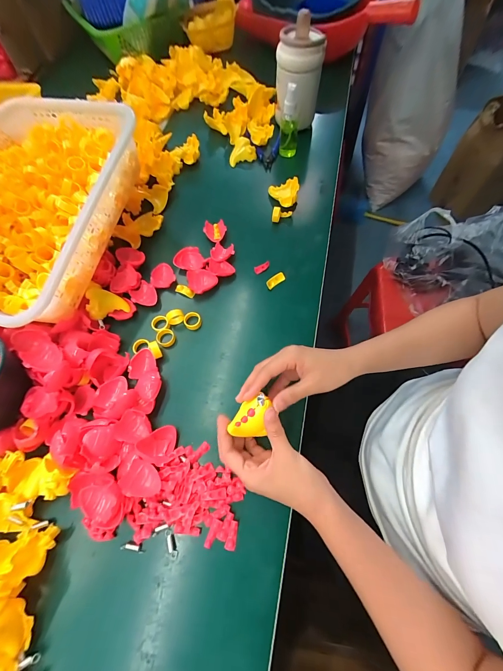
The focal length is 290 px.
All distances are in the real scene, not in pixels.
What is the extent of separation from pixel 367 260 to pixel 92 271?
1.221m

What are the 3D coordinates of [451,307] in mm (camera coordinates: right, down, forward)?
(264, -37, 380)

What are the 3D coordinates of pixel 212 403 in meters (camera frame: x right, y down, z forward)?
(-0.055, 0.095, 0.400)

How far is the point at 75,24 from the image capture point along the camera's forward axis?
2.395 feet

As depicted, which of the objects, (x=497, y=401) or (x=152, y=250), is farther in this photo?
(x=152, y=250)

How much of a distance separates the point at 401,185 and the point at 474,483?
62.50 inches

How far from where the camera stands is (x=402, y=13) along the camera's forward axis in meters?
0.574

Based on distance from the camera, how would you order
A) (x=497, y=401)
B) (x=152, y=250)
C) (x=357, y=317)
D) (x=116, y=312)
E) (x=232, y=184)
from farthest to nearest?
(x=357, y=317) → (x=232, y=184) → (x=152, y=250) → (x=116, y=312) → (x=497, y=401)

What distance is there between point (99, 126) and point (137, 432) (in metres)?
0.472

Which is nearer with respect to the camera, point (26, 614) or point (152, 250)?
point (26, 614)

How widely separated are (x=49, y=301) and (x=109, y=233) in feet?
0.473

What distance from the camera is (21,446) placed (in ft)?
1.118

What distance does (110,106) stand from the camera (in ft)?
1.404

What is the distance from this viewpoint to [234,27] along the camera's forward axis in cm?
75.1

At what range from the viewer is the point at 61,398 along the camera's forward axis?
0.368 m

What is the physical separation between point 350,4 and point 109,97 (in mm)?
601

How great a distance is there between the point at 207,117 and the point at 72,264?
46.8cm

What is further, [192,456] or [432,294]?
[432,294]

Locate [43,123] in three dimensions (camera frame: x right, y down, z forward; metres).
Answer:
(-0.341, -0.349, 0.471)

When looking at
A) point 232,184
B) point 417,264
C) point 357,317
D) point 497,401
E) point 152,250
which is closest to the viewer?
point 497,401

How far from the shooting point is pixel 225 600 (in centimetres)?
29.8

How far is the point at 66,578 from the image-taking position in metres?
0.330

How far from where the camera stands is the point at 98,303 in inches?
16.92
